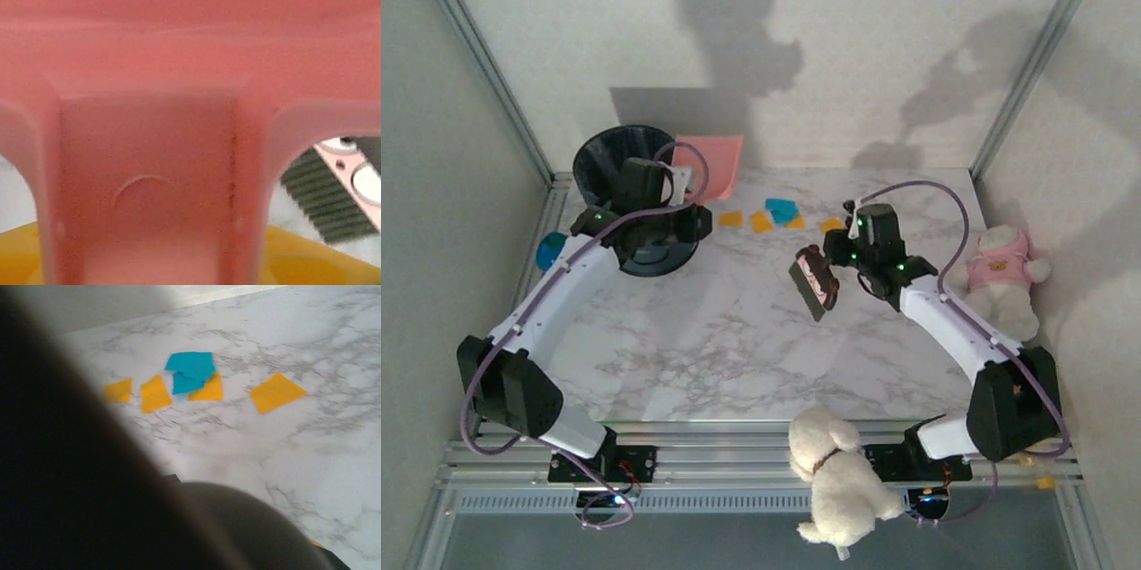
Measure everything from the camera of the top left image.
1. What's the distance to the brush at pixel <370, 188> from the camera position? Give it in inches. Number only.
13.3
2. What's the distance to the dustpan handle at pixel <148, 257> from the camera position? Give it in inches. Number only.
2.2
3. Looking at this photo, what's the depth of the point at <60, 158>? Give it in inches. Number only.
2.0
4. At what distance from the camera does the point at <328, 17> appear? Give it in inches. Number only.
3.0
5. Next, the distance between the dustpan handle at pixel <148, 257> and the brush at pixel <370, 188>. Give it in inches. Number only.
12.3
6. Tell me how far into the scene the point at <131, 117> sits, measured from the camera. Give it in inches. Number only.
2.1
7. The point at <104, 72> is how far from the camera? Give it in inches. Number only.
2.2
